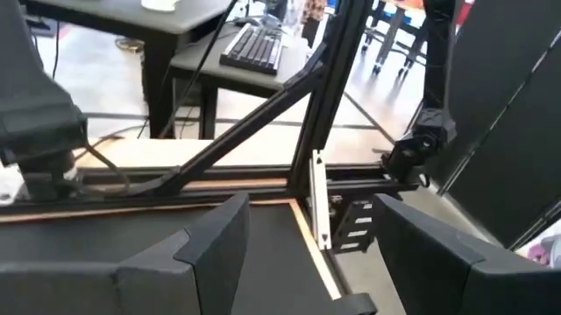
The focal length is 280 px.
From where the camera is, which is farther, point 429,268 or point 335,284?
point 335,284

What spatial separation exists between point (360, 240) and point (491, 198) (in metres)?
1.59

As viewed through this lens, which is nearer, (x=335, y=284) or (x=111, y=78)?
(x=335, y=284)

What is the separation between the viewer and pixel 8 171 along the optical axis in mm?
394

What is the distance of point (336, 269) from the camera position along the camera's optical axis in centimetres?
39.6

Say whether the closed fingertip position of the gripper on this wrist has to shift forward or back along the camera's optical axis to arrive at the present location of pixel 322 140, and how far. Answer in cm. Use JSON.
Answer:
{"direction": "forward", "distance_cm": 32.1}

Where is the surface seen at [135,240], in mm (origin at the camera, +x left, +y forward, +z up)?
(193, 370, -105)

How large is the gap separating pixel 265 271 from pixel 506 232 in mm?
1904

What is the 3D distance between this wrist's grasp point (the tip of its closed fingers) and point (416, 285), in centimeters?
4.5

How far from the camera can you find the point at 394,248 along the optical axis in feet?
0.29

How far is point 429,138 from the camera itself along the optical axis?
51.1cm

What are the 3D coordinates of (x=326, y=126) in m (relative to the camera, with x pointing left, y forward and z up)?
(-0.064, 0.415, 0.049)

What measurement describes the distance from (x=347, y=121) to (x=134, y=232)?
2.53 meters

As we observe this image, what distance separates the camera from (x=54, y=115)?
0.32m

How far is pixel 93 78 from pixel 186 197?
2.54 metres

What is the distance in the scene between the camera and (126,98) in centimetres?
222.8

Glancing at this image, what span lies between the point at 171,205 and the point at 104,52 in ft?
10.31

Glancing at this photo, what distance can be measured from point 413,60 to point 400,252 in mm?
3946

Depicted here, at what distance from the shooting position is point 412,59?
3.48m

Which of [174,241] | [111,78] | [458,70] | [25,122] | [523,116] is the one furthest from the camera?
[111,78]

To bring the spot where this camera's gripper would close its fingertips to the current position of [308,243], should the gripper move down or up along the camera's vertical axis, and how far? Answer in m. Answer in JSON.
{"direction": "down", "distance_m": 0.106}

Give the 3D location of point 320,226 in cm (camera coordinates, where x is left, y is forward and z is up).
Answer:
(-5.7, 42.9, -10.0)

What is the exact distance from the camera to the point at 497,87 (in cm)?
167.4

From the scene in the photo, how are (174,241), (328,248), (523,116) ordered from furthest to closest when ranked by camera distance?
(523,116) > (328,248) > (174,241)

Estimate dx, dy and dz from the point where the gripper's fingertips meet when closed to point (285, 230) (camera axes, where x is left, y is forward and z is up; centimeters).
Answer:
(0.6, 32.6, -8.9)

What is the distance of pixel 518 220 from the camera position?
5.291 feet

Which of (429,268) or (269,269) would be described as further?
(269,269)
